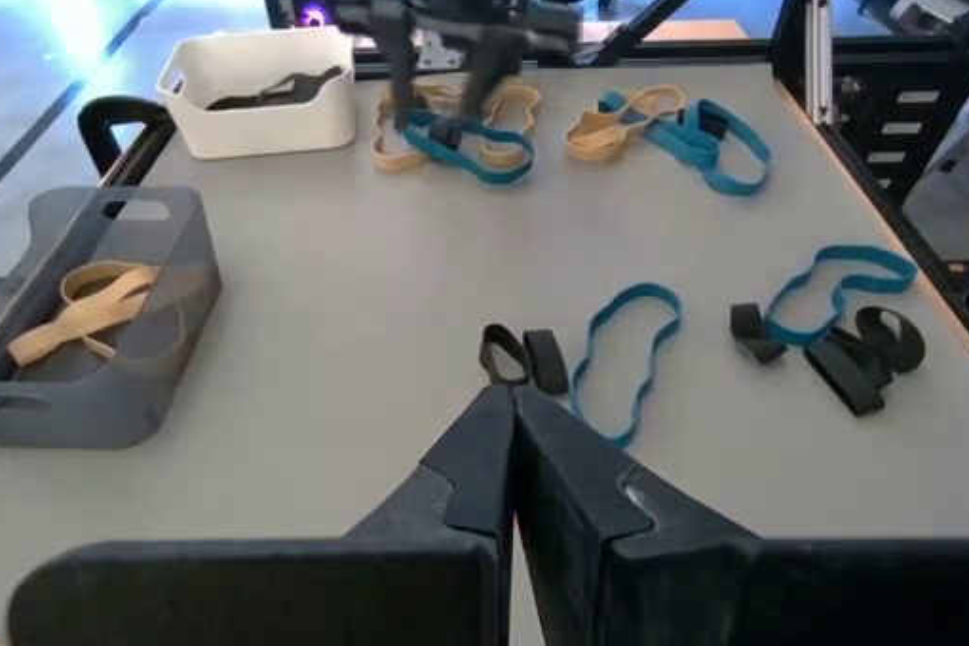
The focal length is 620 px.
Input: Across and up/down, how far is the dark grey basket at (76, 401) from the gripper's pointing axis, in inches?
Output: It's 9.2 inches to the left and 4.7 inches down in the gripper's frame.
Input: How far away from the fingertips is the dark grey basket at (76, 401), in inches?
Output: Something like 13.7 inches.
